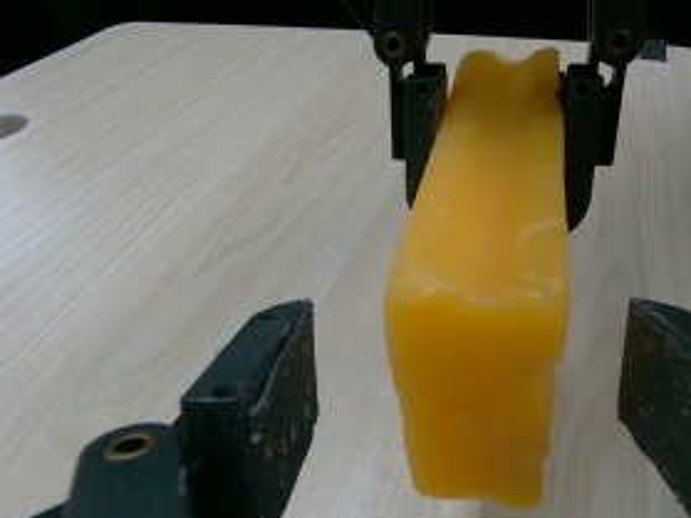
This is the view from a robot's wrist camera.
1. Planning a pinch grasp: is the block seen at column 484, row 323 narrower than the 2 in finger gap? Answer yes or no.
Yes.
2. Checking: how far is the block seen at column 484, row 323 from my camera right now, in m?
0.094
